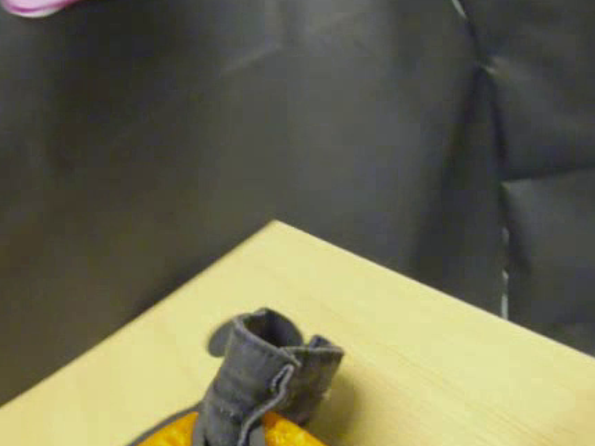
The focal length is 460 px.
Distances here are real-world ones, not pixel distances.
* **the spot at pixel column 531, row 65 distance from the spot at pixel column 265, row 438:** 27 in
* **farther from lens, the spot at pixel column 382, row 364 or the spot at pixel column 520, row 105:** The spot at pixel column 520, row 105
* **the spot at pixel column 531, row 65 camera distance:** 22 in
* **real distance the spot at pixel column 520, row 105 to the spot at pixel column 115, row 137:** 23 in
